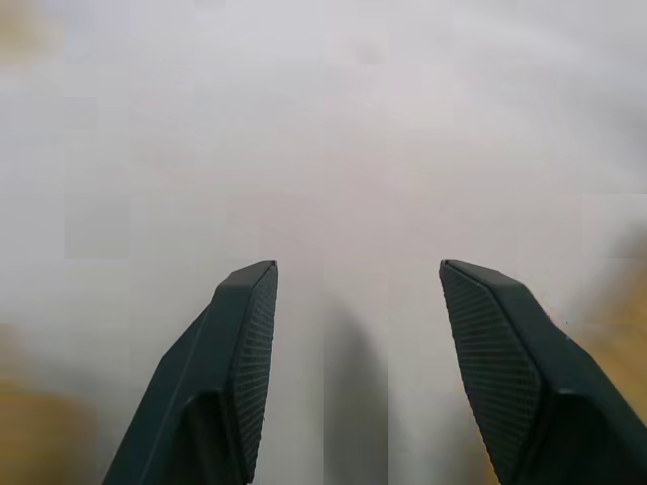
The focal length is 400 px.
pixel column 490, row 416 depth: 74mm
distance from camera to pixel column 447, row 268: 99mm
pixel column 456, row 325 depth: 93mm
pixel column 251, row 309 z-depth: 73mm
